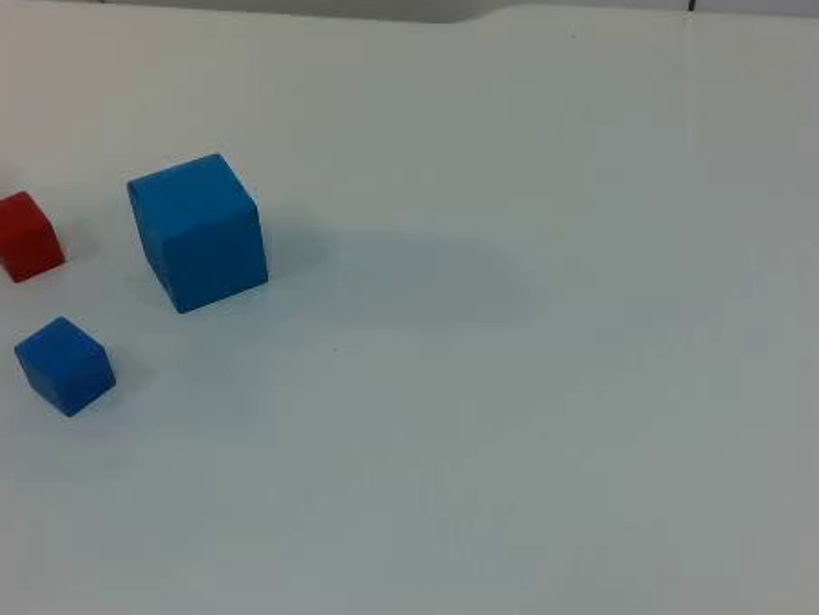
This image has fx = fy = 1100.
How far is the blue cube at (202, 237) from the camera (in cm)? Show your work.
True size ~ 6.6 cm
Edges: (179, 165), (222, 295)
Apparent size = sqrt((222 - 179)**2 + (295 - 165)**2) = 137 px
Distance = focal length * true size / apparent size = 1100 * 6.6 / 137 = 53.0 cm
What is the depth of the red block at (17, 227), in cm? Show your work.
True size ~ 3.9 cm
Edges: (4, 200), (38, 272)
Apparent size = sqrt((38 - 4)**2 + (272 - 200)**2) = 80 px
Distance = focal length * true size / apparent size = 1100 * 3.9 / 80 = 53.6 cm
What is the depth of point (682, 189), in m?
0.61
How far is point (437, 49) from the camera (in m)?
0.70
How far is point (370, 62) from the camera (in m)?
0.70
